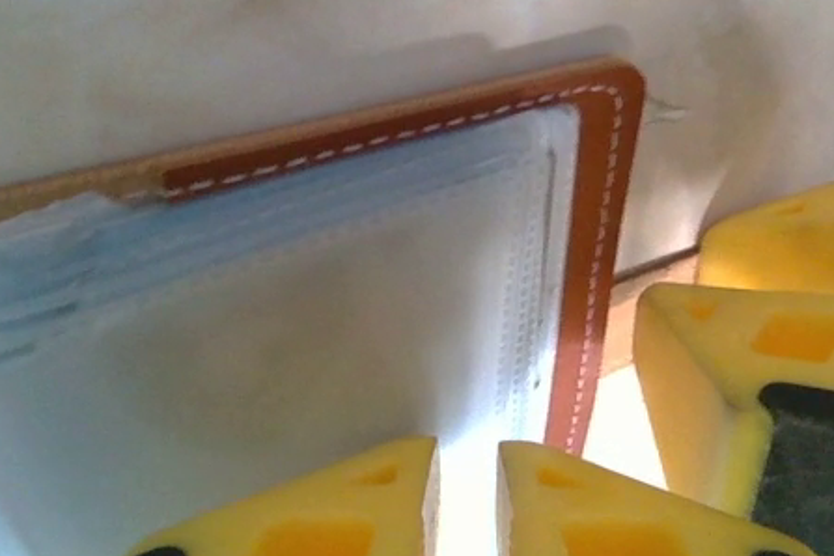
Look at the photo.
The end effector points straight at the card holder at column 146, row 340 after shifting 0.030 metres to the left and 0.031 metres up.
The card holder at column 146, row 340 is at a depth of 0.068 metres.
